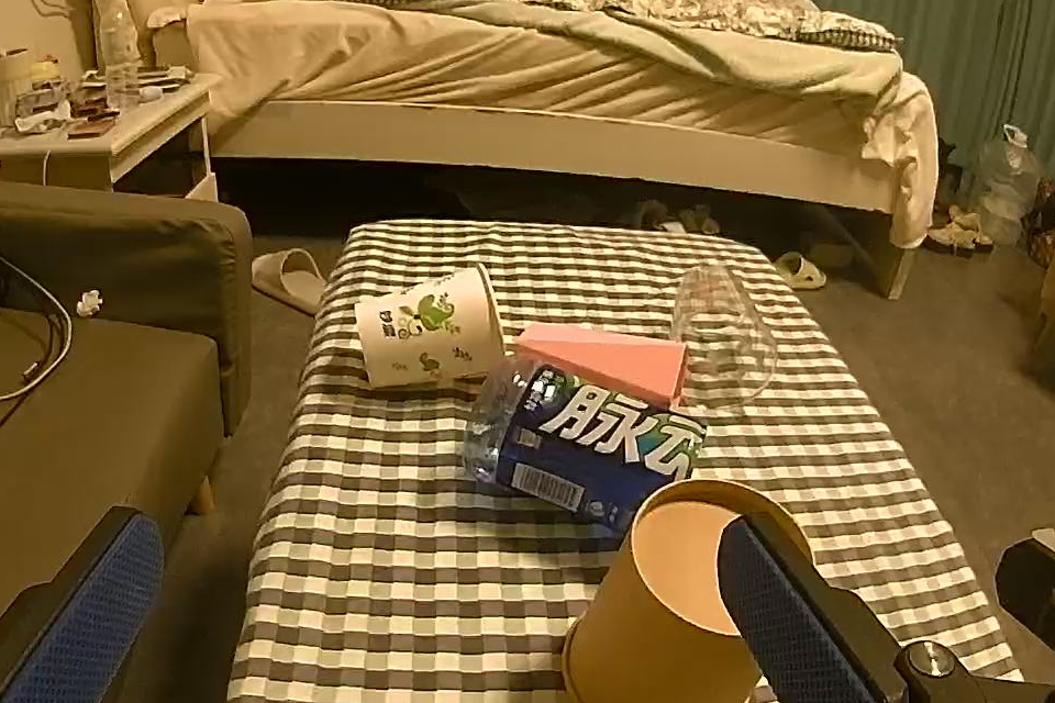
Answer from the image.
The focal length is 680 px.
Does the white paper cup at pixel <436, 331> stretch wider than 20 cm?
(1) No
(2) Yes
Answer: 1
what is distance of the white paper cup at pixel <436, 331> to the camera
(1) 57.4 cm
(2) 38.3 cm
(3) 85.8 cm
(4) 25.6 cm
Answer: 2
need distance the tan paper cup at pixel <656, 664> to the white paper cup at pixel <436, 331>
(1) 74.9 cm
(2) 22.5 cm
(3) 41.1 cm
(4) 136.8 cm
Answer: 2
